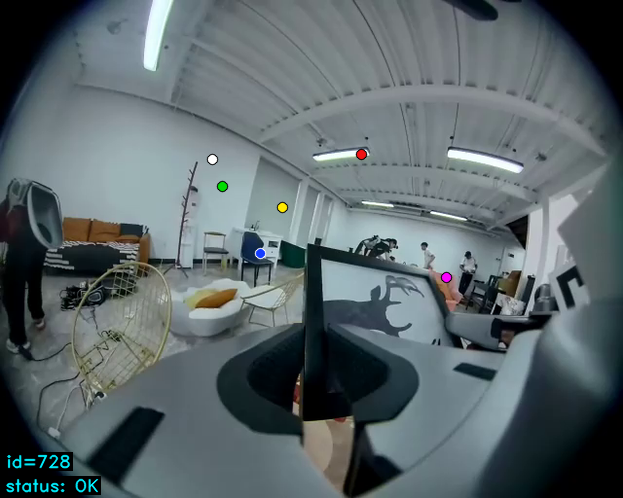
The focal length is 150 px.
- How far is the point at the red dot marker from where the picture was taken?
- 2.27 metres
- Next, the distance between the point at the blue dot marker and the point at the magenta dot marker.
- 3.90 metres
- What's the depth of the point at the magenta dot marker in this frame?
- 2.31 metres
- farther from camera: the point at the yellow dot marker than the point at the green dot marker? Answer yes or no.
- yes
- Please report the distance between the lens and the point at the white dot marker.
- 2.20 metres
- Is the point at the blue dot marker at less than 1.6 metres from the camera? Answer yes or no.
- no
